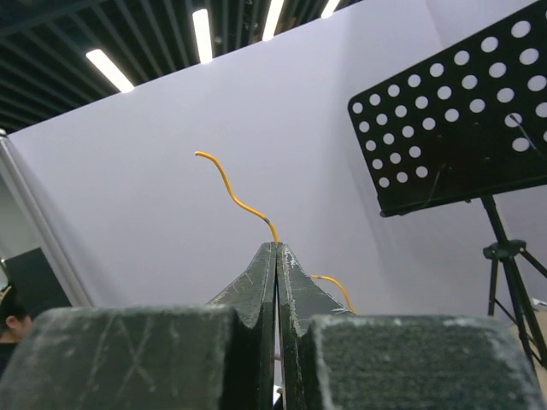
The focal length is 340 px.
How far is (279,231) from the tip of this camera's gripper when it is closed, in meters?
0.670

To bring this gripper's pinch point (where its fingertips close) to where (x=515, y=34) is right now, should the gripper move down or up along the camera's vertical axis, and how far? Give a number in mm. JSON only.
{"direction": "up", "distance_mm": 288}

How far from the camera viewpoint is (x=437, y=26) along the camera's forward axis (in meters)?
0.861

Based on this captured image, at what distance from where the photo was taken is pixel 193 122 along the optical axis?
775 millimetres

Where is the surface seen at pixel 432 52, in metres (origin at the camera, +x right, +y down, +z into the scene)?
(0.394, -0.409, 0.863)

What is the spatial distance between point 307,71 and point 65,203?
25.04 inches

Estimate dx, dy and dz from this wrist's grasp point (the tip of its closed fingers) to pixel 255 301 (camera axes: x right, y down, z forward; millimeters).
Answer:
(-5, 4, -68)

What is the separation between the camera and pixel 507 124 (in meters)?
0.554

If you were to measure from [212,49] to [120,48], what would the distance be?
2.507 ft

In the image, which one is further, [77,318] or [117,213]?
[117,213]

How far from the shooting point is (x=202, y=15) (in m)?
2.634

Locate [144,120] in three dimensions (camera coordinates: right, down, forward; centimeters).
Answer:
(-30.7, -20.5, 75.9)

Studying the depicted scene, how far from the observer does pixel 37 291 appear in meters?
1.133

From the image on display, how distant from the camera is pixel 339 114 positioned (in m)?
0.831

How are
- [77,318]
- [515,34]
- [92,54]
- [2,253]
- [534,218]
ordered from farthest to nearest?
[2,253] → [92,54] → [534,218] → [515,34] → [77,318]

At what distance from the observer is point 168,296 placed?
787 mm

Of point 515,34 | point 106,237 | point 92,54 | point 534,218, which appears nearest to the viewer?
point 515,34

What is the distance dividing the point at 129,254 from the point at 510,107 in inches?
31.66

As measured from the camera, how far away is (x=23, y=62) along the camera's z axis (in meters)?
2.578

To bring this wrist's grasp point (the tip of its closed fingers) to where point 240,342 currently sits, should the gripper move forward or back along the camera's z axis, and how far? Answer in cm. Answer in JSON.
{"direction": "back", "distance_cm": 10.5}

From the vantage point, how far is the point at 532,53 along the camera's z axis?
50.4 cm

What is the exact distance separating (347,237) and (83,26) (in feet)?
8.413

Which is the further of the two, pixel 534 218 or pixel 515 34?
pixel 534 218

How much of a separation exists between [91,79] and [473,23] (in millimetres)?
3077

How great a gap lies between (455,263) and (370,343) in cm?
99.1

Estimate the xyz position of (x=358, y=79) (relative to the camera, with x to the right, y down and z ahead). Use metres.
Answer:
(0.195, -0.327, 0.835)

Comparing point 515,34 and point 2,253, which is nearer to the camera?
point 515,34
